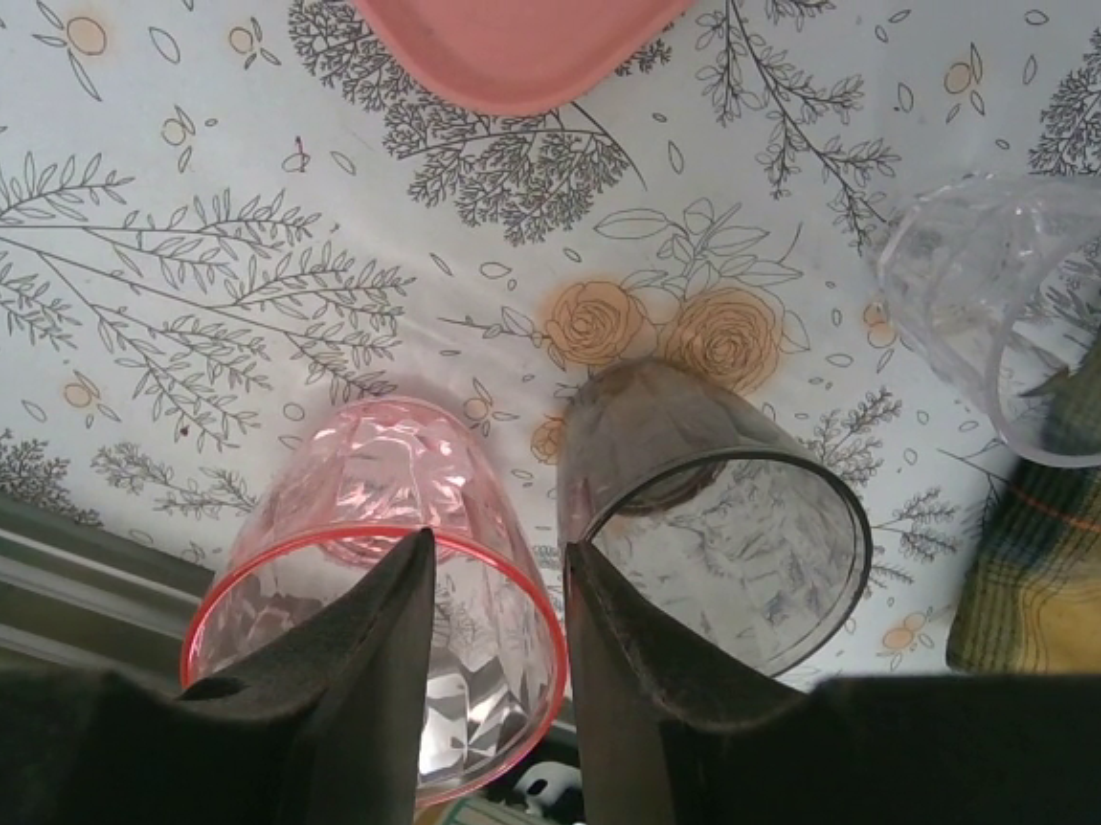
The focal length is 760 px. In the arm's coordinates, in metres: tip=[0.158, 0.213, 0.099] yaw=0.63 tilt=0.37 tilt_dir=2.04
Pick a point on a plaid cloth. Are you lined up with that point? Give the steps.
Plaid cloth: pixel (1040, 577)
Where the gripper would land: (483, 376)
Gap right in the picture ≈ 0.190 m
Gap up in the picture ≈ -0.070 m
Picture right, in the arm's axes = (cos(yaw), sin(yaw)) = (cos(0.63), sin(0.63)) = (0.808, 0.589)
Picture up, in the arm's axes = (-sin(yaw), cos(yaw)) = (-0.589, 0.808)
Move = gap right × picture right + gap up × picture up = 0.190 × (0.808, 0.589) + (-0.070) × (-0.589, 0.808) = (0.195, 0.055) m
Goal = tip + move = (0.158, 0.213) + (0.195, 0.055) = (0.353, 0.268) m
Length of the move = √(0.195² + 0.055²) = 0.203 m
Lined up (within 0.02 m)? 0.203 ≥ 0.02, so no
